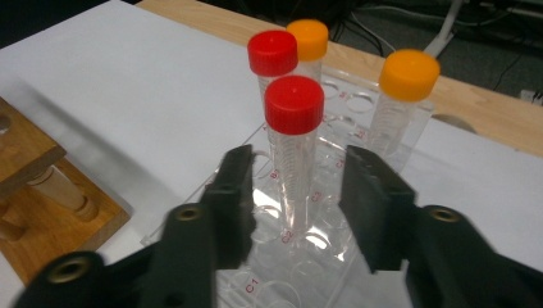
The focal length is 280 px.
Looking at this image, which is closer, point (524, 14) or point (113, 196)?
point (113, 196)

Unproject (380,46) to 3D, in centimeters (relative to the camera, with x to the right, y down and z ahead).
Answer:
(56.9, -55.1, 143.5)

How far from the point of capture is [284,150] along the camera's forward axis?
0.337 feet

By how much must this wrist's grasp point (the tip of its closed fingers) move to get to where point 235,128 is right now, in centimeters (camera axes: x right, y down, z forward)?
(-4.3, -3.0, 15.2)

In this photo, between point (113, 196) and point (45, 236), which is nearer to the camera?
point (45, 236)

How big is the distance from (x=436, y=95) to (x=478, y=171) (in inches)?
4.60

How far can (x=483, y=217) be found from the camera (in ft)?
0.633

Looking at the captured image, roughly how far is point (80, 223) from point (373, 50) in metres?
1.508

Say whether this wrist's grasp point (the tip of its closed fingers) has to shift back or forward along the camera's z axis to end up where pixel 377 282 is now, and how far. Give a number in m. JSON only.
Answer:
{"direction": "forward", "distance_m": 0.059}

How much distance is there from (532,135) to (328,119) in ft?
0.754

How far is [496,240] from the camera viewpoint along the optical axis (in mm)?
183

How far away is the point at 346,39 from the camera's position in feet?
4.953

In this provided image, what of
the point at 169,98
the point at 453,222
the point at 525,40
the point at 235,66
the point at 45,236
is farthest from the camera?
the point at 525,40

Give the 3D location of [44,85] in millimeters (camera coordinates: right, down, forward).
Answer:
(-273, -82, 332)

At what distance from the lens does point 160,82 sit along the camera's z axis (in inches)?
12.54

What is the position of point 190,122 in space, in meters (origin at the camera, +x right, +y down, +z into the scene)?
(-0.080, -0.030, 0.274)

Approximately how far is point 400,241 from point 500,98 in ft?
1.034

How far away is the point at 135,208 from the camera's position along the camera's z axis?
217 millimetres

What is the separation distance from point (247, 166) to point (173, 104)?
232mm

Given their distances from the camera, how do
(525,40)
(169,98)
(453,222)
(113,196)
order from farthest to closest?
(525,40), (169,98), (113,196), (453,222)

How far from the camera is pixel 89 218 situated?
0.635 feet

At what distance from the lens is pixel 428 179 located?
0.216m

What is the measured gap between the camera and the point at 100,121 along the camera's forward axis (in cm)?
28.5

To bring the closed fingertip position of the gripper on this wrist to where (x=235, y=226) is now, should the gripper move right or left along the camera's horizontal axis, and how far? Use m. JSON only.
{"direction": "left", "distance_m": 0.019}

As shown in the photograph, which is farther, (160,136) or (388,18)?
(388,18)

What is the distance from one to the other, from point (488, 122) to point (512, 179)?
86 mm

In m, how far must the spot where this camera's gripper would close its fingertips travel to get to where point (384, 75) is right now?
0.053
